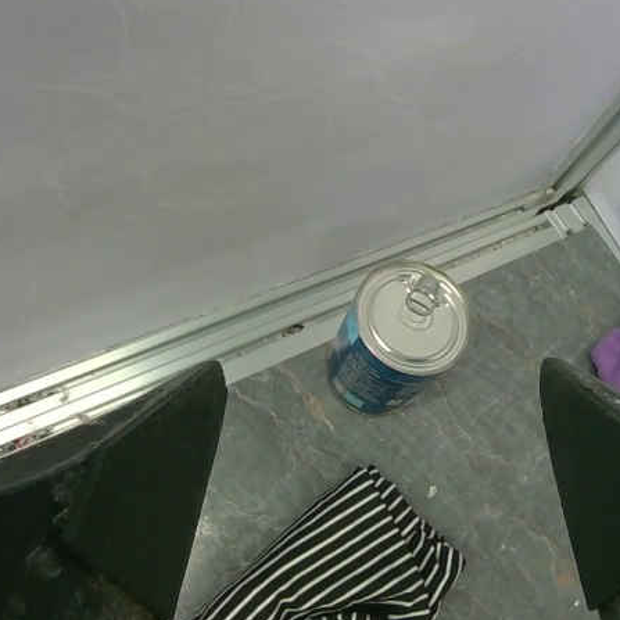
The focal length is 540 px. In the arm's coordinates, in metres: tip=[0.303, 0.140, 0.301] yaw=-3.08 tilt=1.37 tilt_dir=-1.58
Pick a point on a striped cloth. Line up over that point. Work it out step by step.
Striped cloth: pixel (359, 567)
Where the gripper would land: (262, 506)
Gap right in the image ~ 0.064 m
Gap up in the image ~ -0.041 m
Image right, in the arm's axes = (cos(yaw), sin(yaw)) = (cos(-3.08), sin(-3.08)) = (-0.998, -0.062)
Image up, in the arm's axes = (-sin(yaw), cos(yaw)) = (0.062, -0.998)
Move = gap right * image right + gap up * image up = 0.064 * (-0.998, -0.062) + (-0.041) * (0.062, -0.998) = (-0.066, 0.037) m
Target = tip + move = (0.303, 0.140) + (-0.066, 0.037) = (0.237, 0.177) m
Distance to move = sqrt((-0.066)**2 + 0.037**2) = 0.076 m
Lined up before moving (within 0.02 m)? 0.076 >= 0.02, so no
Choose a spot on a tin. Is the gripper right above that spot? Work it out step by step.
Tin: pixel (402, 334)
Where the gripper would land: (262, 506)
Gap right in the image ~ 0.071 m
Gap up in the image ~ 0.097 m
Image right, in the arm's axes = (cos(yaw), sin(yaw)) = (cos(-3.08), sin(-3.08)) = (-0.998, -0.062)
Image up, in the arm's axes = (-sin(yaw), cos(yaw)) = (0.062, -0.998)
Move = gap right * image right + gap up * image up = 0.071 * (-0.998, -0.062) + 0.097 * (0.062, -0.998) = (-0.065, -0.101) m
Target = tip + move = (0.303, 0.140) + (-0.065, -0.101) = (0.238, 0.039) m
Distance to move = sqrt((-0.065)**2 + (-0.101)**2) = 0.120 m
Lined up (within 0.02 m)? 0.120 >= 0.02, so no
